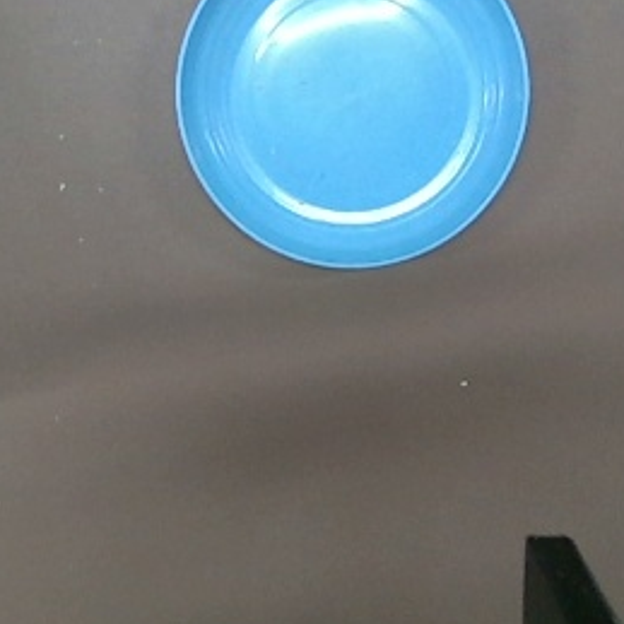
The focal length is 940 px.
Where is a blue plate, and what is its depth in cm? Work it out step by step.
Location: (355, 71)
Opposite edges: (177, 91), (528, 91)
Apparent span = 528 - 177 = 351 px
Physical span: about 20.0 cm
Depth = focal length * physical span / apparent span = 940 * 20.0 / 351 = 53.6 cm
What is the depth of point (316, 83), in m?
0.543
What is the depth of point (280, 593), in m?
0.591
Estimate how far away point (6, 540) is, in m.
0.587
